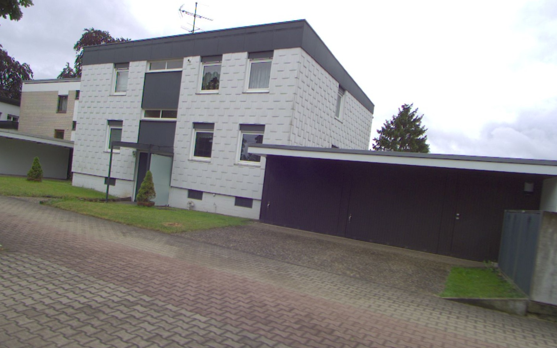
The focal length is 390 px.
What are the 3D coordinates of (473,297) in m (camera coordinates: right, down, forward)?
(3.02, 1.86, 6.23)

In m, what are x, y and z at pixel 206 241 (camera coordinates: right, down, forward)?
(-1.66, 1.47, 8.64)

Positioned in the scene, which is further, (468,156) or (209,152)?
(209,152)

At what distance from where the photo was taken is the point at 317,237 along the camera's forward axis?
1122 centimetres

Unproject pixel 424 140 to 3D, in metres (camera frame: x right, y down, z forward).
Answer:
(13.00, -2.82, 36.25)

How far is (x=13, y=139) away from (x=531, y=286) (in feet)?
86.5

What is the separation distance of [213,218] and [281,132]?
13.3ft

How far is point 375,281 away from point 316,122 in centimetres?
1040

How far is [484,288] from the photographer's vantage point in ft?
22.8

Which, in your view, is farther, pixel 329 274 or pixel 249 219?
pixel 249 219

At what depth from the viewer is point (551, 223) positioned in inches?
226

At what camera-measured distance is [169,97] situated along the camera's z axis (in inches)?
676

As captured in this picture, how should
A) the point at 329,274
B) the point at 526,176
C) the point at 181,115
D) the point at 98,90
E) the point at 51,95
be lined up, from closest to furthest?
the point at 329,274, the point at 526,176, the point at 181,115, the point at 98,90, the point at 51,95

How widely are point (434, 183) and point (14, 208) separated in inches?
442

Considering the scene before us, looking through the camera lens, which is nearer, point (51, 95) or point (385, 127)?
point (51, 95)

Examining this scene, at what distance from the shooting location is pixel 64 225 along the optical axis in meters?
8.42

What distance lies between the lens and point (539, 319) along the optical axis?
566 cm

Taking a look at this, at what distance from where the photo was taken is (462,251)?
10237 mm

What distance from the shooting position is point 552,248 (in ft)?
18.8

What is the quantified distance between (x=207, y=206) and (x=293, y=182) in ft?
16.1

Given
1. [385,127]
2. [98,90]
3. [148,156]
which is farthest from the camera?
[385,127]

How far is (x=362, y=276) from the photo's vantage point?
700 centimetres

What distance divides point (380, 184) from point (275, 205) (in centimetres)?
337
